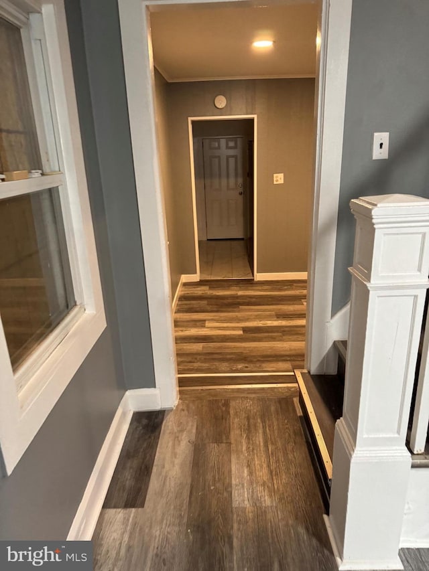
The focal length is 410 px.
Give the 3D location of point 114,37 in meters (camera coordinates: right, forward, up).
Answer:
(-0.47, 1.93, 1.18)

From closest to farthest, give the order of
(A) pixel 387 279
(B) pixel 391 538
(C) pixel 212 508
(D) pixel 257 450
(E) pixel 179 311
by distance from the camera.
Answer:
(A) pixel 387 279
(B) pixel 391 538
(C) pixel 212 508
(D) pixel 257 450
(E) pixel 179 311

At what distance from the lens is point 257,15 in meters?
2.54

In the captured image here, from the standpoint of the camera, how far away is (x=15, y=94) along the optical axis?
56.1 inches

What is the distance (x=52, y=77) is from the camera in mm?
1580

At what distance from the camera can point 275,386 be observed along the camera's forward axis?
2.68 meters

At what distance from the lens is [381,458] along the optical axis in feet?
4.50

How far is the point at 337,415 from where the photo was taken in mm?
2055

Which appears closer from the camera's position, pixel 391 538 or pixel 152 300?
pixel 391 538

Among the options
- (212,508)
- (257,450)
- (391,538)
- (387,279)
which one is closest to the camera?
(387,279)

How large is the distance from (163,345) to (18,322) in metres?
1.09

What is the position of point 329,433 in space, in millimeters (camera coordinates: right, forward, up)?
(547, 1932, -704)

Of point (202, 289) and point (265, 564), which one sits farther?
point (202, 289)

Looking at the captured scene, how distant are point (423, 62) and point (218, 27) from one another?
1408 millimetres

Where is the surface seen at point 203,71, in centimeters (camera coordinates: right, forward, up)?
(-11, 405, 214)

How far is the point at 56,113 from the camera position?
1.63 meters

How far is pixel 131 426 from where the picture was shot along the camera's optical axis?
7.68ft

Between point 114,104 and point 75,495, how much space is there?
1755mm

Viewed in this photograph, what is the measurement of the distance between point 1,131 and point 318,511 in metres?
1.89

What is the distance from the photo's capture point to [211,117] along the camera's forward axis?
4.60 meters

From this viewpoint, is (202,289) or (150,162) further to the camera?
(202,289)

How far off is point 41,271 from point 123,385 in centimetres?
105

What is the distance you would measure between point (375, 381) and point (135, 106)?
1.65m
